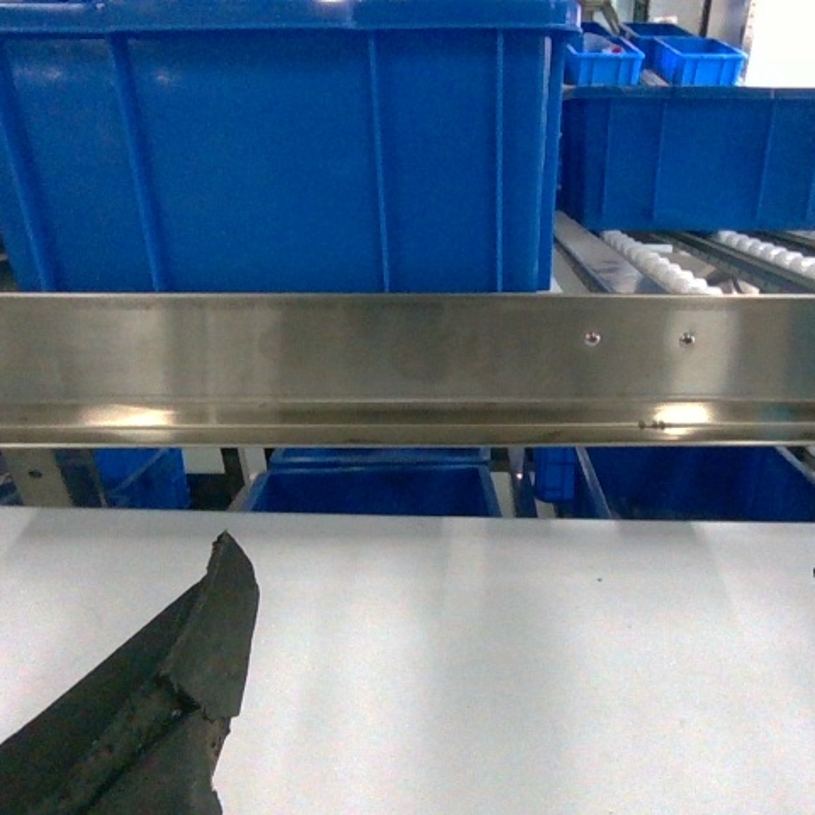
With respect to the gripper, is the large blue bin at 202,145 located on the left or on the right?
left
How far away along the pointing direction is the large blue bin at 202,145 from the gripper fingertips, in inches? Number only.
13
